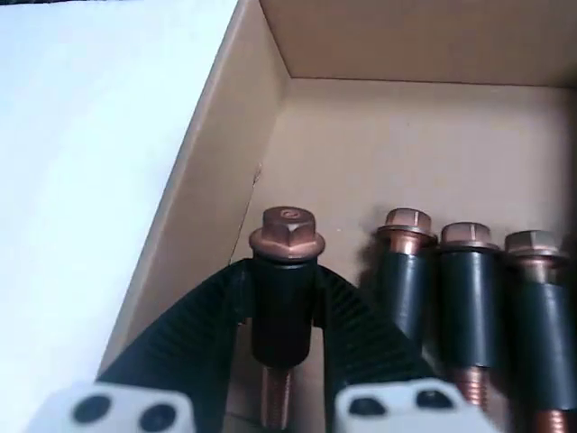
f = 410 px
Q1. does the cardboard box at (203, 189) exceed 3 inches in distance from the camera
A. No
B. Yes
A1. B

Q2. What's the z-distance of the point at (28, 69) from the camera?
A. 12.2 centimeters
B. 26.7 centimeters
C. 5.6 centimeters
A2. B

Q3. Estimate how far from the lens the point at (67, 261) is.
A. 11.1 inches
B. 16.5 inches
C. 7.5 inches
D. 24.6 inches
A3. C

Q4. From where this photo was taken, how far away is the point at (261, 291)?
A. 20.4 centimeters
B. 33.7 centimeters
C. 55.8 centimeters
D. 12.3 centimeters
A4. D

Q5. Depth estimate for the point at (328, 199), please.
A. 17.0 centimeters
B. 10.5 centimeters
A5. A

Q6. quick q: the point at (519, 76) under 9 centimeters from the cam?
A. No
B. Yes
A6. A

